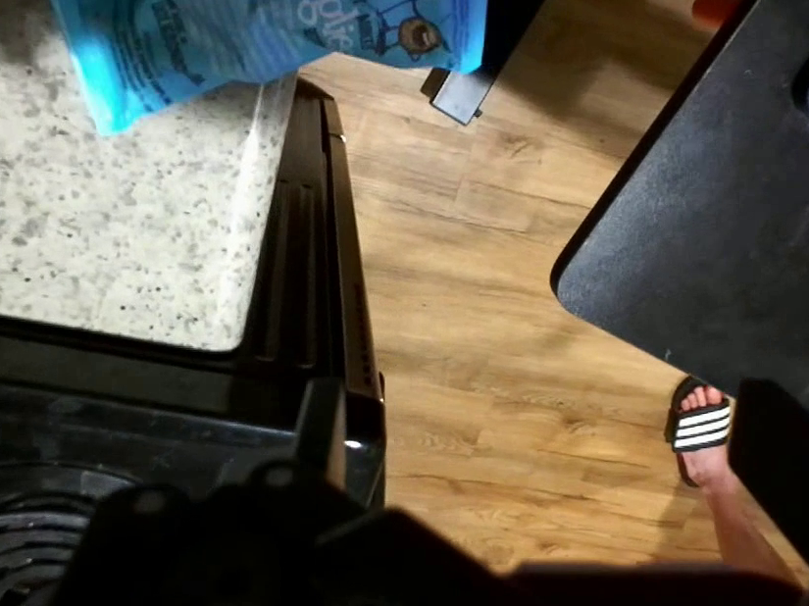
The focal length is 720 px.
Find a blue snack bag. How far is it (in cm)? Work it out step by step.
Location: (178, 30)
Edges: (72, 51), (480, 51)
Size in the image = 480 - 72 = 408 px
Actual size ≈ 17.0 cm
Depth = focal length × actual size / size in the image = 720 × 17.0 / 408 = 30.0 cm
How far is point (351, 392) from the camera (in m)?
0.404
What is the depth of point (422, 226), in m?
1.310
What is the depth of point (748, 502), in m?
1.553
